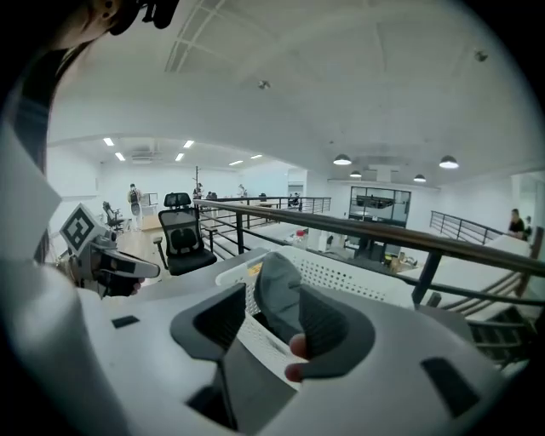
From where this photo was taken, how far away is pixel 244,269? I need it in meters. A rough figure will do.
0.3 m

From where this photo was taken, how far away is pixel 273,132? I need it in meters. A rough figure will do.
2.9 m

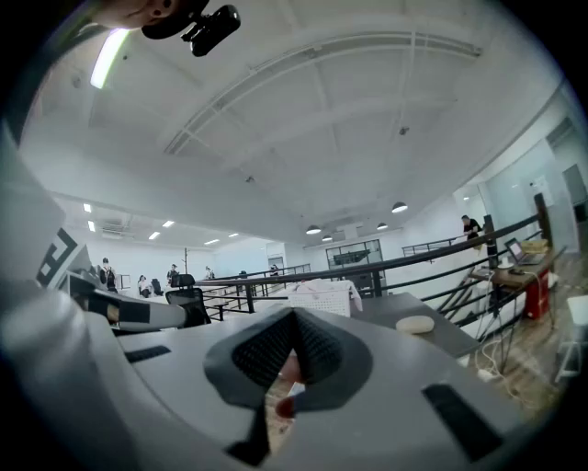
From where this photo was taken, how far away is pixel 174,172? I need it in meters. A rough figure will do.
2.1 m

From where this photo was taken, how far away is pixel 220,122? I need it in meters. A rough figure will do.
1.9 m

